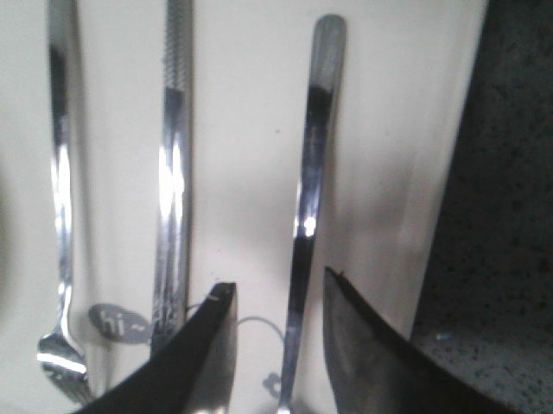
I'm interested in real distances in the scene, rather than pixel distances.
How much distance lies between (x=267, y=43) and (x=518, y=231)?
0.096 meters

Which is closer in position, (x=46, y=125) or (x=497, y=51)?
(x=497, y=51)

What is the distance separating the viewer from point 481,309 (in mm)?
137

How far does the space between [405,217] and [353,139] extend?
0.098ft

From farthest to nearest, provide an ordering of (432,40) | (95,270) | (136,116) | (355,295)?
(95,270) > (136,116) > (432,40) > (355,295)

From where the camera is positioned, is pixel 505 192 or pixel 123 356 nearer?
pixel 505 192

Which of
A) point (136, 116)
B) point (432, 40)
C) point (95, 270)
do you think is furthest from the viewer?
point (95, 270)

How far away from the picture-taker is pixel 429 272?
0.139 metres

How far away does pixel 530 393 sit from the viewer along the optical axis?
138 mm

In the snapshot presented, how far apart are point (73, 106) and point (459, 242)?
148 mm

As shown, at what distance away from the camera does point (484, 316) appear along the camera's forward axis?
5.39 inches

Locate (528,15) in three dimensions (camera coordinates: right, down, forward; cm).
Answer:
(6.8, -4.8, 11.5)

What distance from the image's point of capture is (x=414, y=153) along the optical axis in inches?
5.14

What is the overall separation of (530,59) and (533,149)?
0.081 feet

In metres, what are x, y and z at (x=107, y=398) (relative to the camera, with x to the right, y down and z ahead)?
(-0.025, 0.031, 0.065)

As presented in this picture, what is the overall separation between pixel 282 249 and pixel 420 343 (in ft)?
0.186

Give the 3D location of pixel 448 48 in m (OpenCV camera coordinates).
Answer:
(0.049, -0.042, 0.121)

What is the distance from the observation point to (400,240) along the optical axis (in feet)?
0.453

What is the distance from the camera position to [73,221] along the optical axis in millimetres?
178

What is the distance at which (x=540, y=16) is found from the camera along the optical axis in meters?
0.114

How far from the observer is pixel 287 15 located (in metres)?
0.133

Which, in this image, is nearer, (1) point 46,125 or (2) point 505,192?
(2) point 505,192

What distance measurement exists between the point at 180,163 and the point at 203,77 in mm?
32
